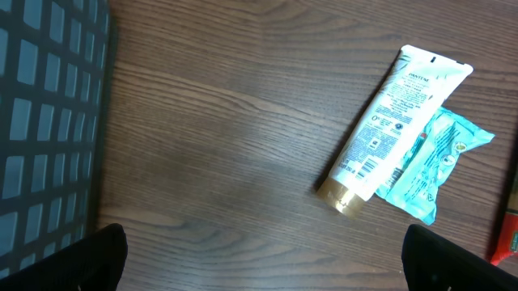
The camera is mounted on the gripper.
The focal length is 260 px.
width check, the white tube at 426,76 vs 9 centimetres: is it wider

no

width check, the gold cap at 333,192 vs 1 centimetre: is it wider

yes

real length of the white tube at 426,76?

20.7 centimetres

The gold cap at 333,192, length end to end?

4.7 centimetres

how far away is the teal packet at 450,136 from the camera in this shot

28.1 centimetres

